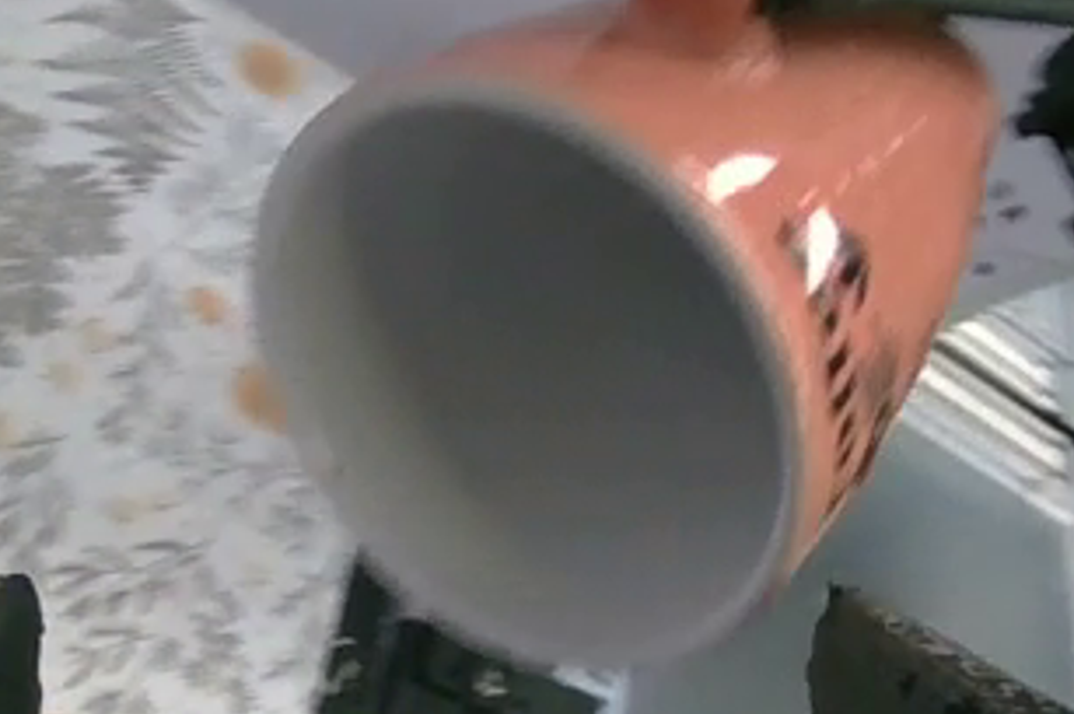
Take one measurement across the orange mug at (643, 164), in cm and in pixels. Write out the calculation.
Real size: about 5.4 cm
Edges: (505, 29), (895, 411)
Size in the image = sqrt((895 - 505)^2 + (411 - 29)^2) = 546 px
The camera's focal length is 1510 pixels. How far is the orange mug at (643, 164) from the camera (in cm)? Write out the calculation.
Distance from the camera = focal length * real size / size in the image = 1510 * 5.4 / 546 = 14.9 cm
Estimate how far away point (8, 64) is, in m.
0.75
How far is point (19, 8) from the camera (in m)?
0.77
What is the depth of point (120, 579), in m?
0.65
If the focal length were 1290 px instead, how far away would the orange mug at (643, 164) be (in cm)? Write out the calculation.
Distance from the camera = focal length * real size / size in the image = 1290 * 5.4 / 546 = 12.8 cm
